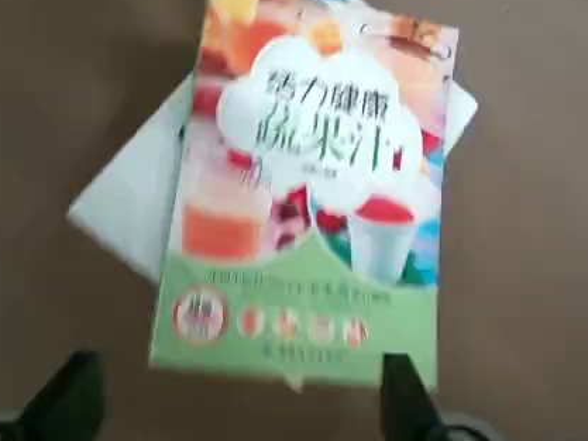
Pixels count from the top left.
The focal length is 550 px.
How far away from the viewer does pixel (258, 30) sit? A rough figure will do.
14 inches

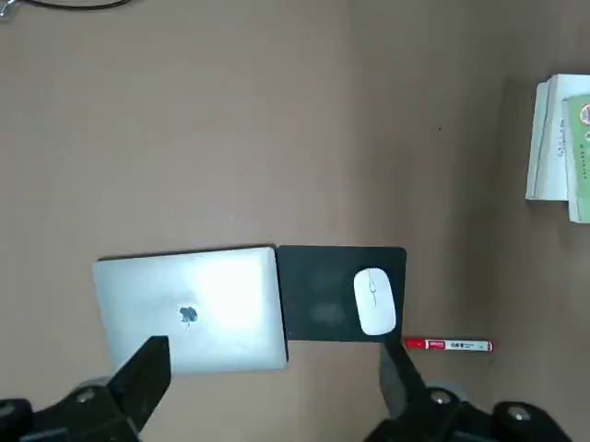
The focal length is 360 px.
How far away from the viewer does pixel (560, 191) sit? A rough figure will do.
20 inches

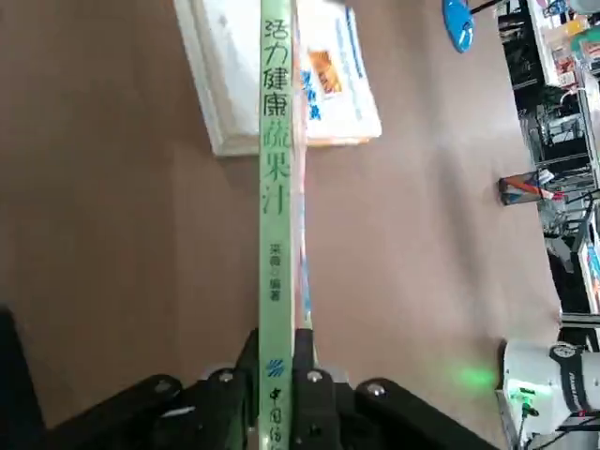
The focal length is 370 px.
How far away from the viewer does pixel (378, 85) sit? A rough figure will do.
23 inches

